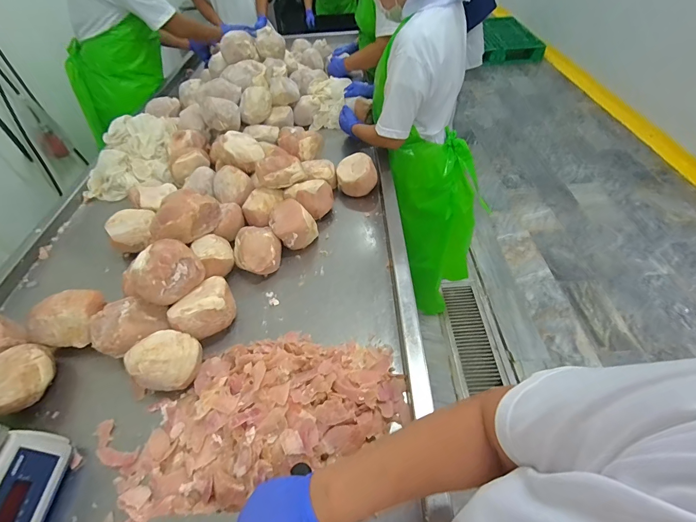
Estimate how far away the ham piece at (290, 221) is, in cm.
92.4
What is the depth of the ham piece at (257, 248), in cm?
89.1
